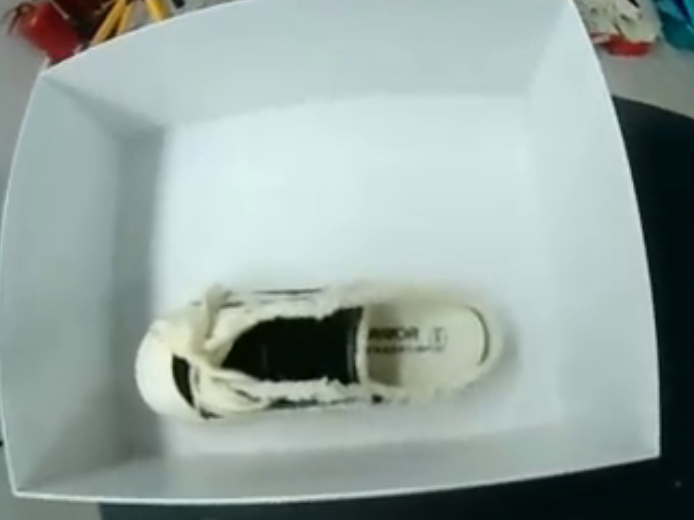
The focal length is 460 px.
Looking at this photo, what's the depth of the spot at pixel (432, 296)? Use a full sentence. The spot at pixel (432, 296) is at a depth of 0.299 m.
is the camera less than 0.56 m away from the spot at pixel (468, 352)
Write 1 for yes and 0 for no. 1
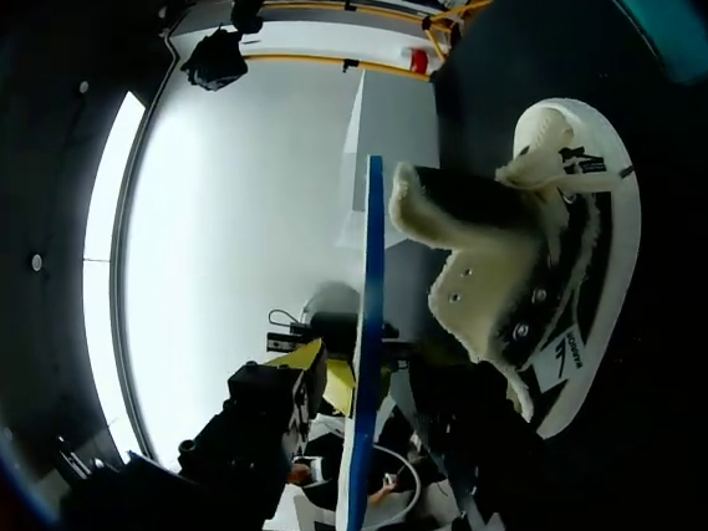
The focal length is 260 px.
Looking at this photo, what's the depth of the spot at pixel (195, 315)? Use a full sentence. The spot at pixel (195, 315) is at a depth of 1.505 m.
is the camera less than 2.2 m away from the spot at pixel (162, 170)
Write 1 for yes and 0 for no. 1
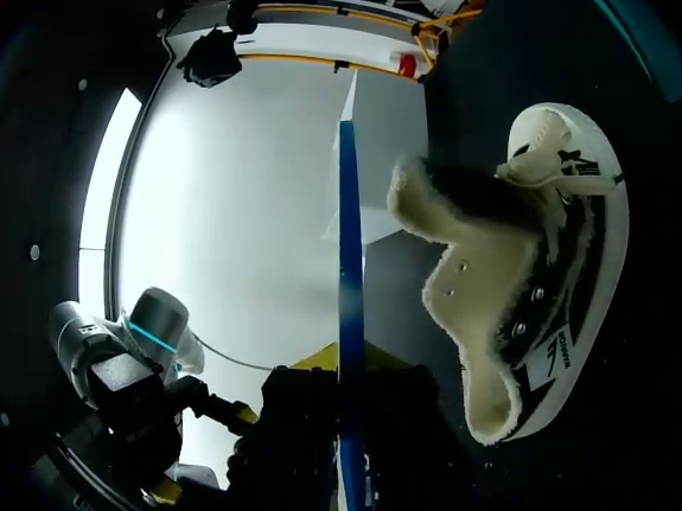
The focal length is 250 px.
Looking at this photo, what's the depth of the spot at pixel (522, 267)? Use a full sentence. The spot at pixel (522, 267) is at a depth of 0.090 m.
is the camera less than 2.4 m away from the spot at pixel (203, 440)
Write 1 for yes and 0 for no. 1
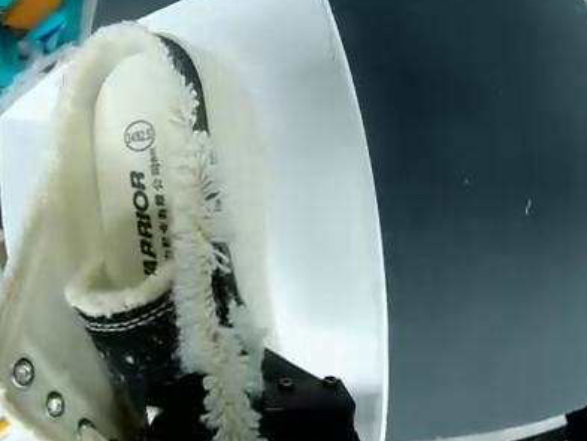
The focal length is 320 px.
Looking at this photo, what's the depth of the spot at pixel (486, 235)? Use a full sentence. The spot at pixel (486, 235) is at a depth of 0.257 m.
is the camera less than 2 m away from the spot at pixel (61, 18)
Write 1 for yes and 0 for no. 1
